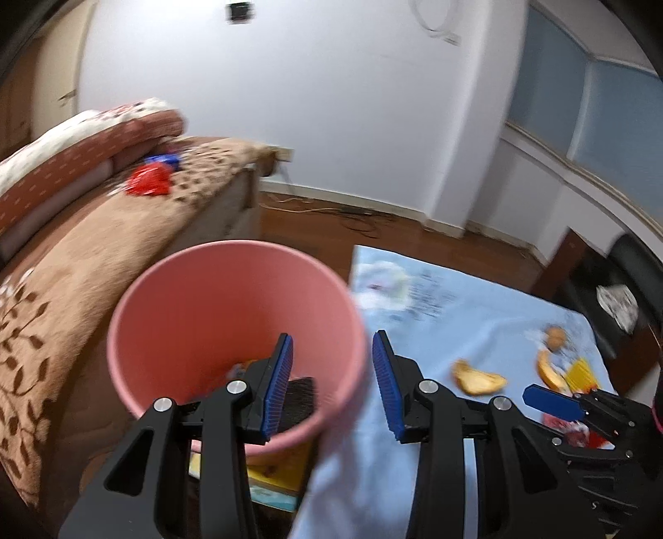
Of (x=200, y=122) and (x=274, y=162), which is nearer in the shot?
(x=274, y=162)

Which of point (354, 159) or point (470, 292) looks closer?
point (470, 292)

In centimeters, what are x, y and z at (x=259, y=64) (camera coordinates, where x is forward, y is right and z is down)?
(110.9, -43.9, -126.2)

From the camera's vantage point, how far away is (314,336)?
0.285 meters

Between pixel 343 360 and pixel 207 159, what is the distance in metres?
0.591

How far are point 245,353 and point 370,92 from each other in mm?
1527

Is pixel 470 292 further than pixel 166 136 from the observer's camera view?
No

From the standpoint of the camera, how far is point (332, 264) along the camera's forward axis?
3.900 feet

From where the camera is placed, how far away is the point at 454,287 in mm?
329

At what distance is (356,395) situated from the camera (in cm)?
19.5

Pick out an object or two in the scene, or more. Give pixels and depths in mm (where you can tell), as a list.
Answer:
- bed [83,257]
- orange peel [477,377]: 219 mm
- pink bucket [187,324]: 269 mm
- colourful book [274,477]: 265 mm
- red wrapper [149,180]: 355 mm
- dark chair [613,282]

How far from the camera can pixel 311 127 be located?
4.551ft

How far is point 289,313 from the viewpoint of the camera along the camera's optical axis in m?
0.304

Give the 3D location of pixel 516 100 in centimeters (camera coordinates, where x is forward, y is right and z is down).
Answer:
(115.2, 134.4, -126.1)

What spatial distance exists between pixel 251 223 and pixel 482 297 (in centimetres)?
79.0

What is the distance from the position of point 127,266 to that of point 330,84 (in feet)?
4.883

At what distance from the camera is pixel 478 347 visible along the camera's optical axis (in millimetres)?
263

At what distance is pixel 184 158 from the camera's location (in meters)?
0.522
